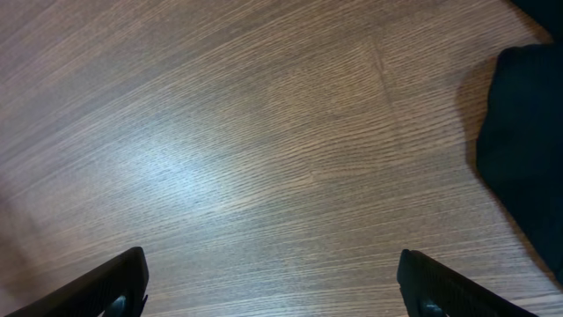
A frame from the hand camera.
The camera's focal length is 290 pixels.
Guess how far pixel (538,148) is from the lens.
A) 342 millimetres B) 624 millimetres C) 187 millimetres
C
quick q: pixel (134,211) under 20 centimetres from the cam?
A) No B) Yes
A
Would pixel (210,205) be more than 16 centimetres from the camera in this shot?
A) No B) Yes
B
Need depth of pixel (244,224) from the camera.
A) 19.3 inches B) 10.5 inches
B
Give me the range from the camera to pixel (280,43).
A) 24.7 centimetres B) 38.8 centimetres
A
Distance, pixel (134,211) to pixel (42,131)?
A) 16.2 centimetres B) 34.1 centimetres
A
